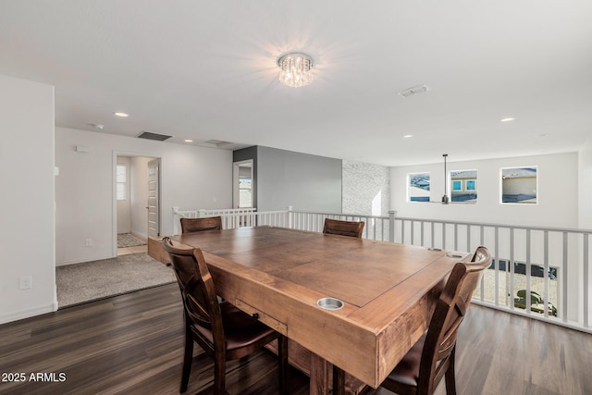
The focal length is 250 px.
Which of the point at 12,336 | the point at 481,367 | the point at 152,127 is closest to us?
the point at 481,367

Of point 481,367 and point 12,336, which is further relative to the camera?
point 12,336

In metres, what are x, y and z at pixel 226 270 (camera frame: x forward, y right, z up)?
(1.26, -0.35, -0.36)

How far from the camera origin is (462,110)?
10.5 feet

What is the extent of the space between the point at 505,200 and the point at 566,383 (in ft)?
23.2

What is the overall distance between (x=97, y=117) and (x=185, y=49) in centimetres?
264

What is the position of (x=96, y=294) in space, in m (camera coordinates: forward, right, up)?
(3.09, -2.43, -1.18)

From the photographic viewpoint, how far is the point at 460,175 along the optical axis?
8133 millimetres

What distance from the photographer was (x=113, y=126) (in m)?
4.12

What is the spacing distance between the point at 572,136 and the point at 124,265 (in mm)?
8076

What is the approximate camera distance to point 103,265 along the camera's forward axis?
432 centimetres

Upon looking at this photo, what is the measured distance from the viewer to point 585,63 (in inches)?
80.1

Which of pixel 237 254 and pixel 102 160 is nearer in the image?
pixel 237 254

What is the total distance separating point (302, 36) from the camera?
1733 millimetres

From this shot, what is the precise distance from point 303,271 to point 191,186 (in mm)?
5133

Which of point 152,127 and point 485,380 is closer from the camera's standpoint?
point 485,380

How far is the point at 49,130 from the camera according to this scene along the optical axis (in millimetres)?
2664

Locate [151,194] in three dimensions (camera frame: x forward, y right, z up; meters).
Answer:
(6.05, -3.45, 0.07)

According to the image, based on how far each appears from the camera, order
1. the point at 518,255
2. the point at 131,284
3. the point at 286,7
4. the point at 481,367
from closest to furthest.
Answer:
the point at 286,7
the point at 481,367
the point at 131,284
the point at 518,255

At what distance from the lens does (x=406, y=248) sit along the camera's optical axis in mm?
1801

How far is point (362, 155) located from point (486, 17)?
542cm

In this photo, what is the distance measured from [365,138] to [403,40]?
3.10 meters

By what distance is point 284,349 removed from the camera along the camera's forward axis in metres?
1.61
